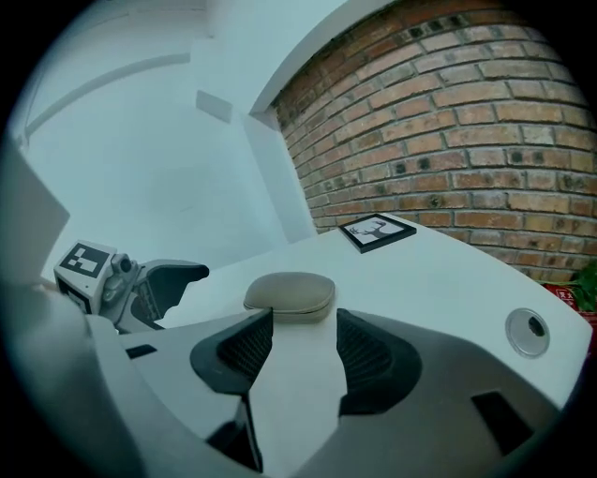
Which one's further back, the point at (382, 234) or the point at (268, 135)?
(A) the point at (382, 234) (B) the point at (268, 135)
(B)
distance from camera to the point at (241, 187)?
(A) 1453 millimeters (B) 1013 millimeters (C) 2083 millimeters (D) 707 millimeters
(D)
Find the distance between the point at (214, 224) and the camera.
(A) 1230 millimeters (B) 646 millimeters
(B)
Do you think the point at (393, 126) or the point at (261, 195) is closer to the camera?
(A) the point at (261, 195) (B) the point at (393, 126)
(B)
